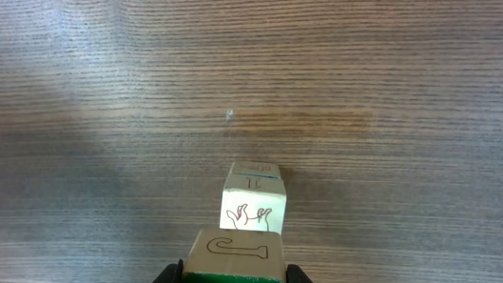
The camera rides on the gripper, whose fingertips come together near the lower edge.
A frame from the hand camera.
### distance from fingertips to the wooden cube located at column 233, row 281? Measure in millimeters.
9 mm

